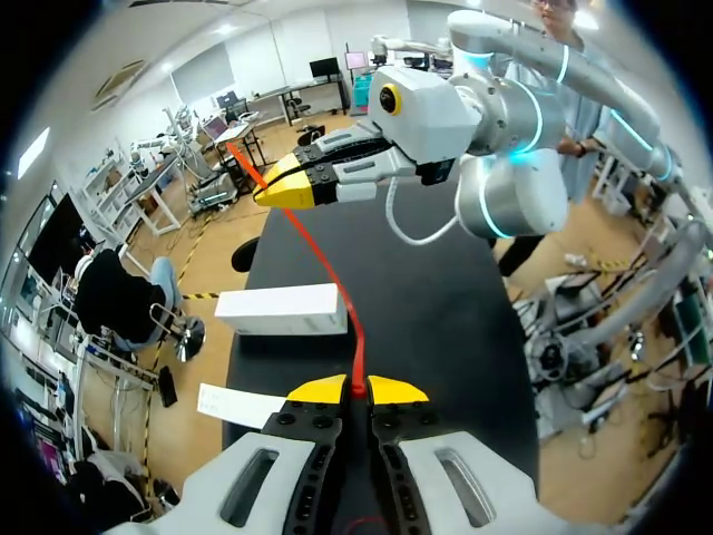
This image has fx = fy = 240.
Which one is closer up, the spot at pixel <282, 87> or the black bench near <447, 313>?
a. the spot at pixel <282, 87>
b. the black bench near <447, 313>
b. the black bench near <447, 313>
which of the spot at pixel <399, 221> and the spot at pixel <402, 157> does the camera see from farther away
a. the spot at pixel <402, 157>
b. the spot at pixel <399, 221>
b. the spot at pixel <399, 221>
If I'm looking through this camera, how far away is the spot at pixel <324, 217>?
a. 0.46 meters
b. 0.73 meters
b. 0.73 meters
From the camera, how far is the spot at pixel <226, 180>?
a. 15.33 meters
b. 8.01 meters
c. 2.19 meters
d. 4.18 meters
c. 2.19 meters
Give the depth of the spot at pixel <457, 129> relative to the camera.
a. 0.15 meters
b. 0.31 meters
c. 0.65 meters
d. 1.37 meters
a. 0.15 meters
Quick check: how far is the black bench near <447, 313> from the spot at pixel <226, 180>?
a. 2.66 meters
b. 1.72 meters
a. 2.66 meters
Tell me how far it is between the spot at pixel <318, 239> and the spot at pixel <402, 157>.
a. 0.53 meters
b. 0.27 meters
a. 0.53 meters
What is the direct line distance between the spot at pixel <457, 129> and the spot at pixel <324, 217>?
a. 2.34 meters
b. 1.20 meters
c. 0.62 meters
c. 0.62 meters
